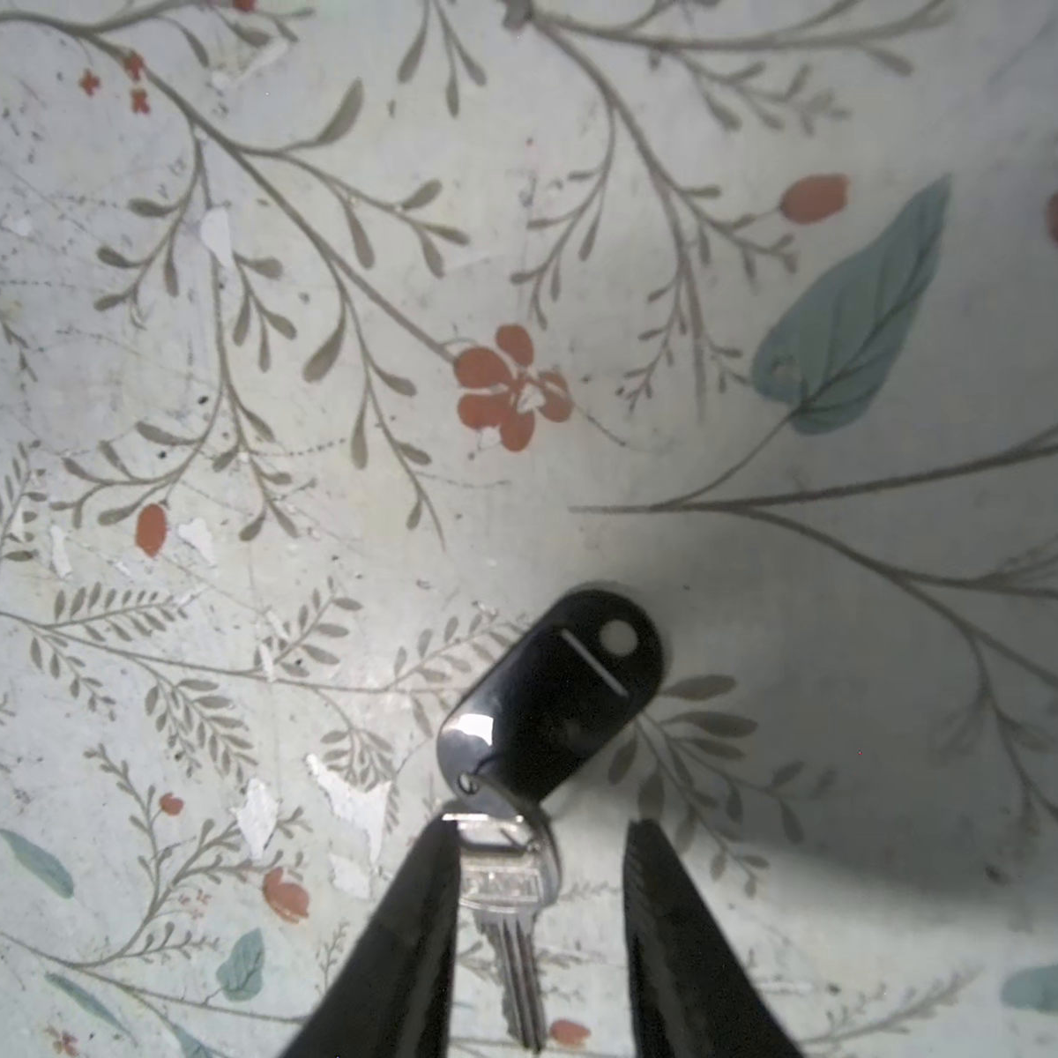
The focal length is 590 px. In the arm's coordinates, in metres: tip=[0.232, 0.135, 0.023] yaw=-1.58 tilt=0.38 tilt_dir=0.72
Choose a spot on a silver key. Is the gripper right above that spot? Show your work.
Silver key: at (512, 865)
Where the gripper would land: (555, 798)
Error right in the picture ≈ -0.008 m
Error up in the picture ≈ -0.014 m
Picture right, in the arm's axes = (cos(yaw), sin(yaw)) = (cos(-1.58), sin(-1.58)) = (-0.009, -1.000)
Picture up, in the arm's axes = (-sin(yaw), cos(yaw)) = (1.000, -0.009)
Move = error right * picture right + error up * picture up = -0.008 * (-0.009, -1.000) + (-0.014) * (1.000, -0.009) = (-0.014, 0.008) m
Goal = tip + move = (0.232, 0.135) + (-0.014, 0.008) = (0.218, 0.143) m
Distance to move = sqrt((-0.014)^2 + 0.008^2) = 0.016 m
Lined up (within 0.02 m)? 0.016 < 0.02, so yes
